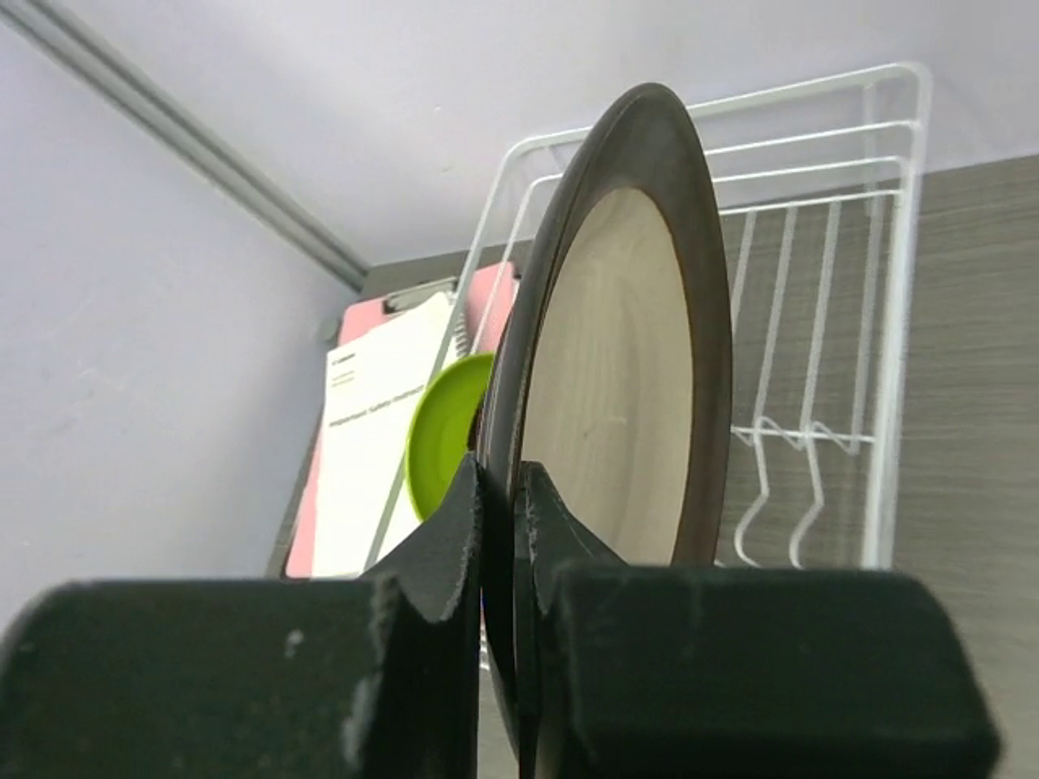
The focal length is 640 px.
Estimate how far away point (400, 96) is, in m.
0.520
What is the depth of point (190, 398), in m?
0.609
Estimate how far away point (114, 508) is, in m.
0.547
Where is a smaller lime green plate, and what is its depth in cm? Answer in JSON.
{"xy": [439, 437], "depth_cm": 43.3}
